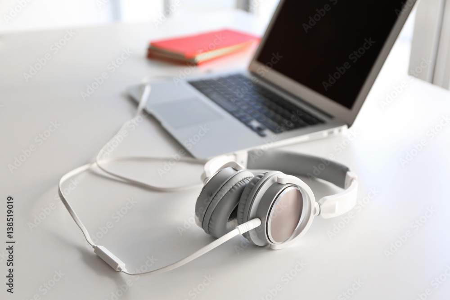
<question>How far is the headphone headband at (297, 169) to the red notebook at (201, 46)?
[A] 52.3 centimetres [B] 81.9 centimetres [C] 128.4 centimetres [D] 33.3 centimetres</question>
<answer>[A]</answer>
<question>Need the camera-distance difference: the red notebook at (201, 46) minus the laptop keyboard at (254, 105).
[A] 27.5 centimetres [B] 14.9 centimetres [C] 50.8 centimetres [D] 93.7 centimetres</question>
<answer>[A]</answer>
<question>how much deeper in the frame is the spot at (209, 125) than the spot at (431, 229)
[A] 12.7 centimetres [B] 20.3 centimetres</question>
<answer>[B]</answer>
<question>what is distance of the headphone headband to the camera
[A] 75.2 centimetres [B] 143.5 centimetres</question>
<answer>[A]</answer>
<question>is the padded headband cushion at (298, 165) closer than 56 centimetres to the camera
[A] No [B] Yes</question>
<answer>[A]</answer>
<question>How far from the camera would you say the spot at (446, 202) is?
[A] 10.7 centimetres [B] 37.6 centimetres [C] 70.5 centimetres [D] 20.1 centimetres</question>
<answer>[C]</answer>
